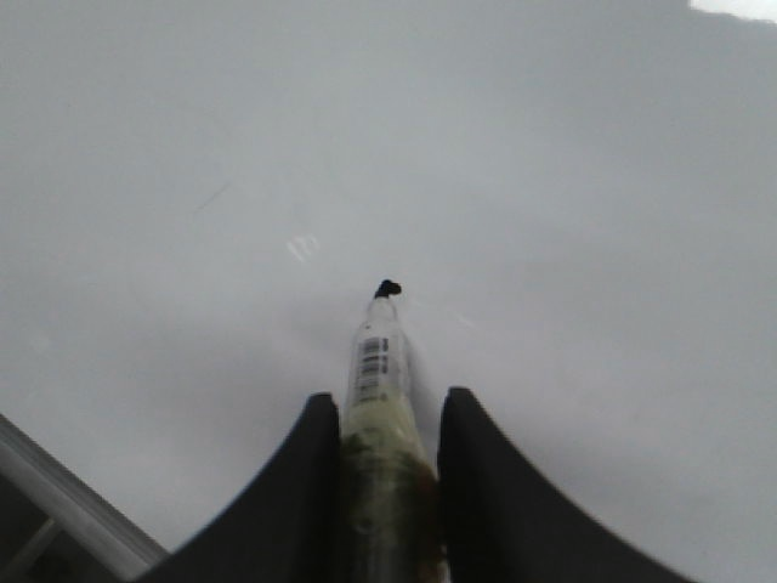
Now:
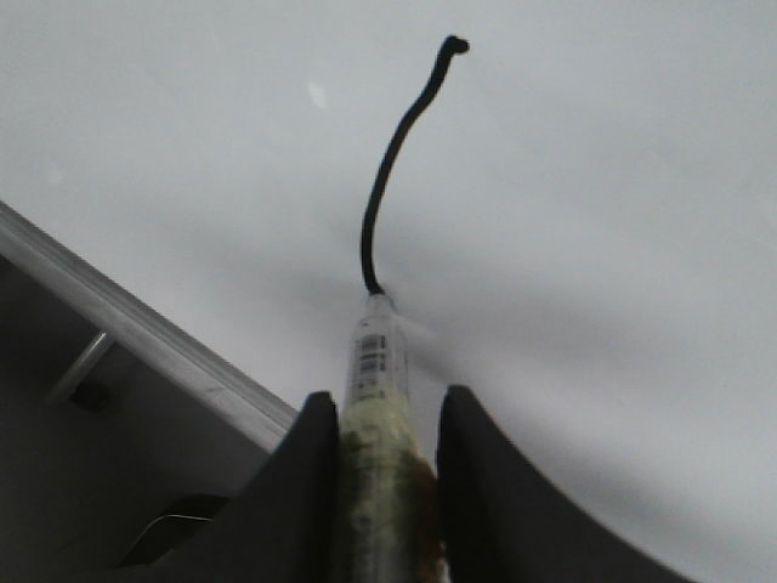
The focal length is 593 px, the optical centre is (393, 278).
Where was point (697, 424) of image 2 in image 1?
out of view
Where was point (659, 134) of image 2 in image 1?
[556, 376]
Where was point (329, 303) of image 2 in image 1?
hidden
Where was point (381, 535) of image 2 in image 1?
moved
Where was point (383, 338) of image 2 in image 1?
moved
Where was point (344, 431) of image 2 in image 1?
on the gripper
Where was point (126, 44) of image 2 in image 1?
[120, 278]
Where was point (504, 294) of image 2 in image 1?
hidden
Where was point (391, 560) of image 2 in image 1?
on the gripper
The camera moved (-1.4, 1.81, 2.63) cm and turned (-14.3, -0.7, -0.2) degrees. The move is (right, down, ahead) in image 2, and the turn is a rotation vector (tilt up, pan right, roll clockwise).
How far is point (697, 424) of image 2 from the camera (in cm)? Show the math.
In image 1: out of view, so can't triangulate
Estimated depth ≈ 14.6 cm
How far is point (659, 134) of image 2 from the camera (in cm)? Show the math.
In image 1: (556, 376)
Lens distortion: small
With the camera's turn undone = (556, 376) rotated by (14.3, 0.7, 0.2) degrees = (562, 228)
Disparity in x = 562 - 659 = -97 px
Pixels from centre = 562 - 393 = 169 px
Depth = (focal length * move right - pixels from centre * move ahead) / disparity = (593 * (-1.4) - 169 * 2.63) / (-97) = (-830.2 - 444.47) / (-97) = -1274.67 / (-97) = 13.1 cm
